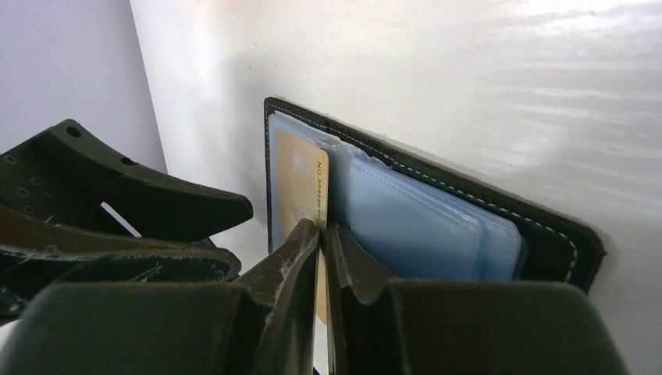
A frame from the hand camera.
Query: Compute the distance along the gripper's forward axis from the finger tips to the gold credit card located at (302, 159). Measure in millimeters. Roughly is fine.
Result: 29 mm ahead.
Query: With respect to the gripper, is the card holder located at (378, 173) located on the left or on the right?
Result: My answer: right.
Query: what is distance of the card holder located at (378, 173) to the camera
Measure in millimeters. Roughly is fine.
Result: Somewhere near 118 mm.
